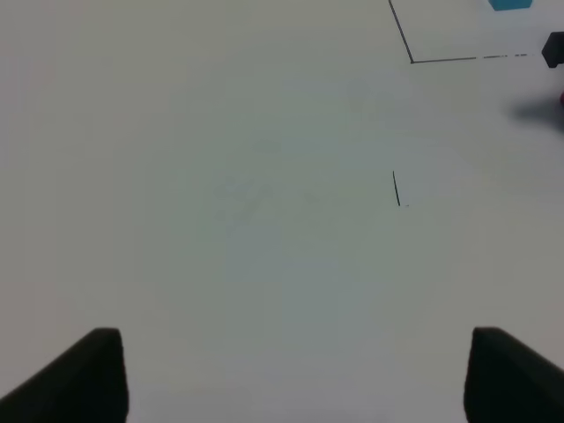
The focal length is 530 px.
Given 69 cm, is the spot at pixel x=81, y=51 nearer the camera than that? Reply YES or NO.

YES

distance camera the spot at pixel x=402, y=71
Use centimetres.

53.1 cm

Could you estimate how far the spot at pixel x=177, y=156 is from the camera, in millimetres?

458 mm

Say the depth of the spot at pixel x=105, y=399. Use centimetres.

11.3 cm

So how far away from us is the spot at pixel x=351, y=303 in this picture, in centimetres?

37.4 cm

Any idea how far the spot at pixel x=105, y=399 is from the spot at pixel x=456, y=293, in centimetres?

31.1 cm

